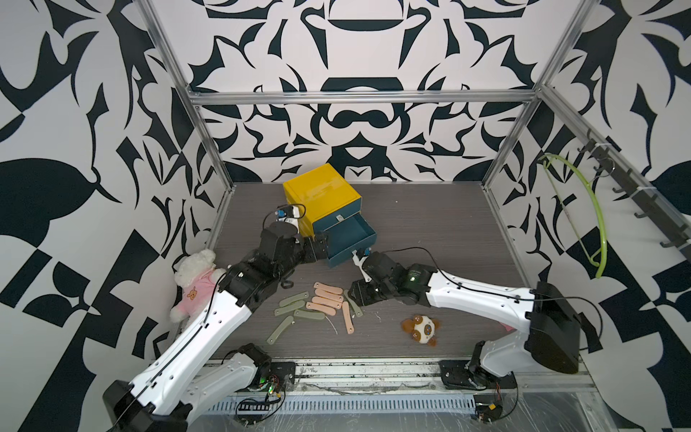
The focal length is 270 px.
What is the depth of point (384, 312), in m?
0.873
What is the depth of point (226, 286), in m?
0.488
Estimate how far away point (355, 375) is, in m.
0.771
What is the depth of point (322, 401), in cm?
72.3
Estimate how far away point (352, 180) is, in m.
1.253
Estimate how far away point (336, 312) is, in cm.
86.3
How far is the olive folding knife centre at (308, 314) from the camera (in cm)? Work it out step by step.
True size: about 10.0 cm
Edge pixels: (293, 311), (324, 317)
Apparent size = sqrt((324 - 293)^2 + (317 - 311)^2) = 32 px
Distance from the camera = focal length * true size / apparent size = 270 * 10.0 / 32 = 84.4 cm
